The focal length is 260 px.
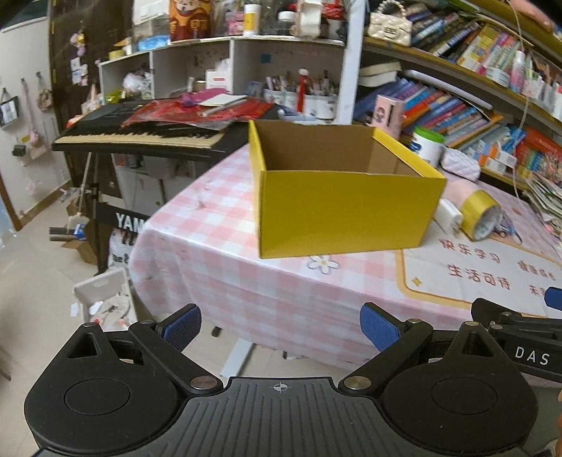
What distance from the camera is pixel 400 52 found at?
1.913 ft

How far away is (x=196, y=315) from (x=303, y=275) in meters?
0.20

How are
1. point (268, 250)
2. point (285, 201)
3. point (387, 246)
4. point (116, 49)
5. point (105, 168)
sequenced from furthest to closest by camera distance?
point (105, 168) > point (116, 49) > point (387, 246) > point (268, 250) > point (285, 201)

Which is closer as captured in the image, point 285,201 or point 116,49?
point 285,201

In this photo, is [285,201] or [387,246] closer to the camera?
[285,201]

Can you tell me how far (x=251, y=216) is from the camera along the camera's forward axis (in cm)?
39.8

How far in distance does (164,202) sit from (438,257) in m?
1.28

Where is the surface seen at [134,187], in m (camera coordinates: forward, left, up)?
(1.259, 0.812, 0.305)

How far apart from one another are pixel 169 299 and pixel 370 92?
82.6cm

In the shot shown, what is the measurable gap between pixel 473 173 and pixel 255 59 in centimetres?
91.7

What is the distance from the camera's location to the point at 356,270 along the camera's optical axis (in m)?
0.33

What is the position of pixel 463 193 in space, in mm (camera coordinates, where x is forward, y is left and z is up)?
(411, -348, 95)

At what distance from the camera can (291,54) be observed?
0.89 meters

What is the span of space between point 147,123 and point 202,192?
494mm

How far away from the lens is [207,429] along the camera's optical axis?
43mm

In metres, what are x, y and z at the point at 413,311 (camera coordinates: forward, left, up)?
(0.286, -0.162, -0.085)

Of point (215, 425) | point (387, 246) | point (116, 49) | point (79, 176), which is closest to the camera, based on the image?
point (215, 425)

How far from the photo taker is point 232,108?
69.8cm

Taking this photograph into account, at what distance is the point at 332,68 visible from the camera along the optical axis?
0.86 meters

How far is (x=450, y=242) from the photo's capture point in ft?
1.27

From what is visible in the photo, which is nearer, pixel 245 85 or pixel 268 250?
pixel 268 250

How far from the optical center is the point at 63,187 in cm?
182.3

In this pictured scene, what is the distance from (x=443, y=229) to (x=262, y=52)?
3.299ft
